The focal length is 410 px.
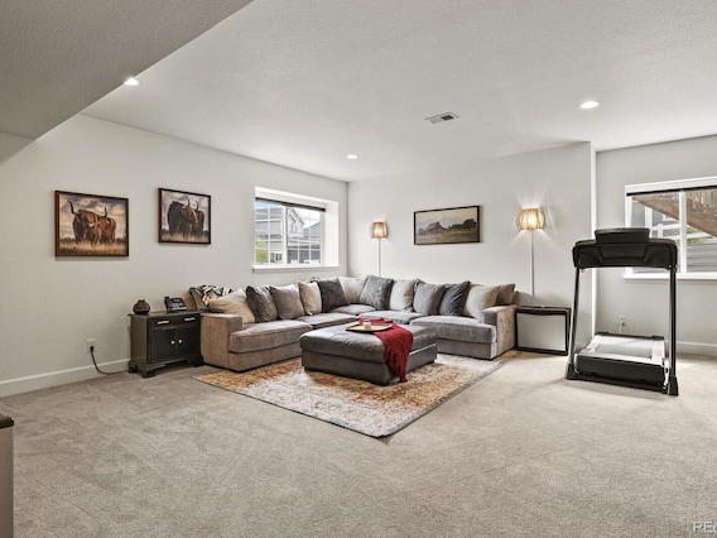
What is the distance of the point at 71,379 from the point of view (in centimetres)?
412

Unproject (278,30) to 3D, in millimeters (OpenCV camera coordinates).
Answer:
(-518, -1550, 2665)

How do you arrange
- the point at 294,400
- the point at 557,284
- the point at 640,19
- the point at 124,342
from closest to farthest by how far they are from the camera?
1. the point at 640,19
2. the point at 294,400
3. the point at 124,342
4. the point at 557,284

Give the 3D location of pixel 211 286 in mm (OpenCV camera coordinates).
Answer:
(-1889, 219, 5307)

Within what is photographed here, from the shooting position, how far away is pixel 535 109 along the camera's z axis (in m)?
4.04

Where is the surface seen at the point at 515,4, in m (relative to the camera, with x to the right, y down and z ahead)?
(0.93, -1.56, 2.37)

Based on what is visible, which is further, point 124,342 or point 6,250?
point 124,342

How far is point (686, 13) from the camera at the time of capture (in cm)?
242

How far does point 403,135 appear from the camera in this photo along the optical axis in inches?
193

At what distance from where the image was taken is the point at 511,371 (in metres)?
4.32

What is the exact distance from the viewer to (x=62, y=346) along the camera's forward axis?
409cm

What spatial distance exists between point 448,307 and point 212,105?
3.80 m

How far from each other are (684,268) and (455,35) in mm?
4611

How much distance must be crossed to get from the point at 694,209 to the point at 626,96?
2.46 m

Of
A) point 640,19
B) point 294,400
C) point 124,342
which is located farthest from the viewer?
point 124,342

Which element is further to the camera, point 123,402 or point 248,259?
point 248,259

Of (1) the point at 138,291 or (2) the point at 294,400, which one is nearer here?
(2) the point at 294,400

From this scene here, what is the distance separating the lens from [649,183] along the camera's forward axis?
520 centimetres

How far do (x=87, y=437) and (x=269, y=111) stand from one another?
315 cm

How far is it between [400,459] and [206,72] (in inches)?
125

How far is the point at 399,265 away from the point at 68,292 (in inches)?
181

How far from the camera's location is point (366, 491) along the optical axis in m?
2.07

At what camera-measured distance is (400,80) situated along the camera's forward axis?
338 cm
